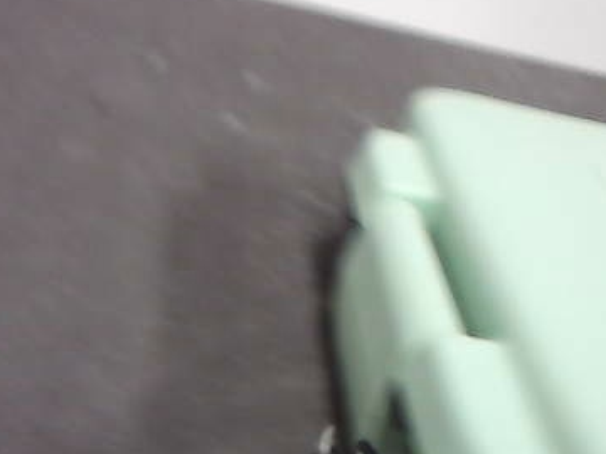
> Checking: how far is the spot at (576, 207) from my camera right now? Give it in millimetres.
275 mm
> Find the depth of the spot at (312, 74). Give it in millimetres.
558 mm
> From this vantage point, how far off is the spot at (74, 123)? Give it in millimetres.
409 mm
> What's the camera-distance offset of the spot at (590, 24) beyond the spot at (591, 153)? Give it in millimetres.
406 mm
> Relative to the camera, is the spot at (211, 68) farther off than the spot at (534, 306)? (Y/N)
Y
